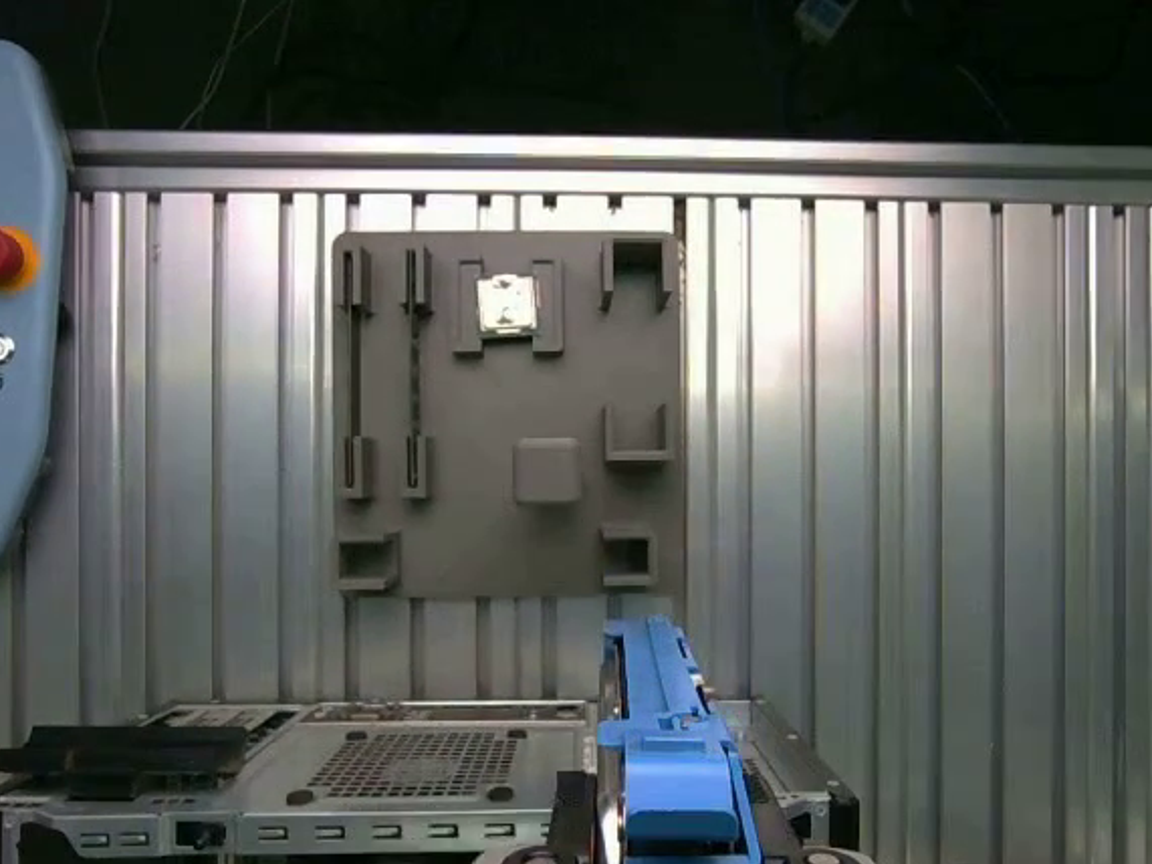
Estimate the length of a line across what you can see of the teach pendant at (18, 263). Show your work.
Actual span ≈ 27.5 cm
Opposite edges: (18, 47), (18, 535)
Span in pixels = 535 - 47 = 488 px
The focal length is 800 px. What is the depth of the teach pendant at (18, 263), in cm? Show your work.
Depth = focal length × actual span / span in pixels = 800 × 27.5 / 488 = 45.1 cm
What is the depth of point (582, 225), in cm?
48.9
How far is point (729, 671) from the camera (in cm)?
49.1
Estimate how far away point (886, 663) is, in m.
0.49
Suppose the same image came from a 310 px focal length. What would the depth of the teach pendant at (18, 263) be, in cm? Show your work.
Depth = focal length × actual span / span in pixels = 310 × 27.5 / 488 = 17.5 cm
